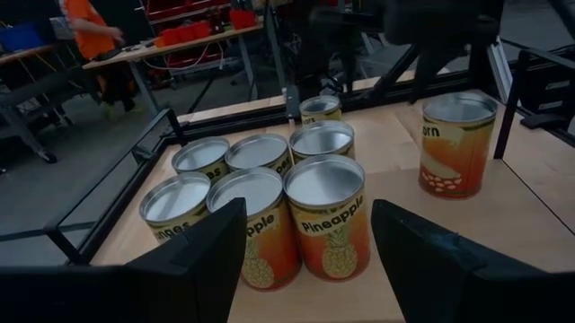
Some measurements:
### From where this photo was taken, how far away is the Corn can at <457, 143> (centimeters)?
roughly 28.3 cm

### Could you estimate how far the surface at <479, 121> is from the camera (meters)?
roughly 0.268 m

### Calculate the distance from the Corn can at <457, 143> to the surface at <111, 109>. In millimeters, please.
roughly 4613 mm

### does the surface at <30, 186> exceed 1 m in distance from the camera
yep

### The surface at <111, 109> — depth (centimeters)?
roughly 400.2 cm

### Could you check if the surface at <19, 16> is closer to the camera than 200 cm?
nope

